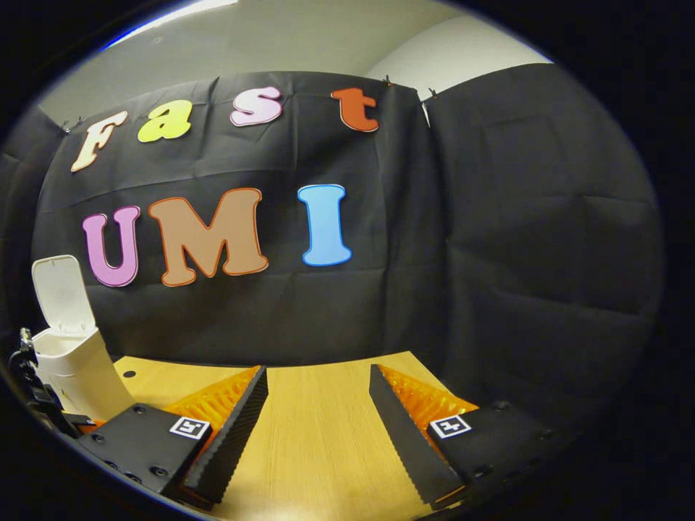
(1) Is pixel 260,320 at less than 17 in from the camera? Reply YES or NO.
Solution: NO
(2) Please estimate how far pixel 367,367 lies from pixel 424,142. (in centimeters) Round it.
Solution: It comes to 98 cm.
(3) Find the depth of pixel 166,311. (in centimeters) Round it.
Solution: Close to 60 cm.
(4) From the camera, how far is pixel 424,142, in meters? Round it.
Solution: Around 0.84 m.
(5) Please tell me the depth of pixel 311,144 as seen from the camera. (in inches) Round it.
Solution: About 28 in.
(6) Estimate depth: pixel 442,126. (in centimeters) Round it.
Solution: 81 cm or so.
